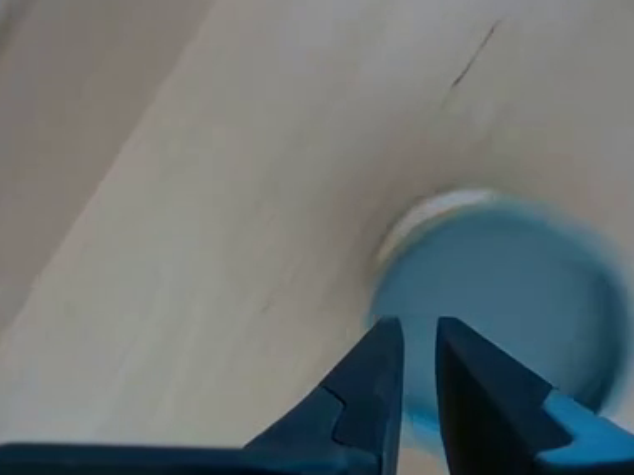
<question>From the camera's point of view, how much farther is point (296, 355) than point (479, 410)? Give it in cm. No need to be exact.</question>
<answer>Approximately 12 centimeters</answer>
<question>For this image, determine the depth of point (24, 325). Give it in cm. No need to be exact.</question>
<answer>Approximately 20 centimeters</answer>
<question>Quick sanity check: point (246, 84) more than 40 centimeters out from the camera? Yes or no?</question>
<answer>No</answer>
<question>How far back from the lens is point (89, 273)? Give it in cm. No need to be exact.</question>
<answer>Approximately 19 centimeters</answer>
